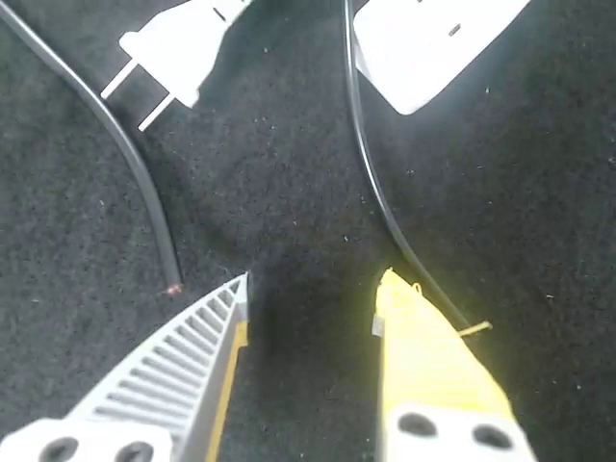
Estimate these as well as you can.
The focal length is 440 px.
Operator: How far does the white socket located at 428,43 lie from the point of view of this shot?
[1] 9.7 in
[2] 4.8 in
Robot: 2
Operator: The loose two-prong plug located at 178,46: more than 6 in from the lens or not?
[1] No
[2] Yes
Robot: 1
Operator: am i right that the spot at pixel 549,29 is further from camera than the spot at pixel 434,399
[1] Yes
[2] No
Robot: 1
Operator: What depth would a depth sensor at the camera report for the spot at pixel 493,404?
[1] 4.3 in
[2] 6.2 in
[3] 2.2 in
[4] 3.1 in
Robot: 4
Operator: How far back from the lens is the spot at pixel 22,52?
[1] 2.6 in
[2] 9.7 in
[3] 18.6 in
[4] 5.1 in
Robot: 4
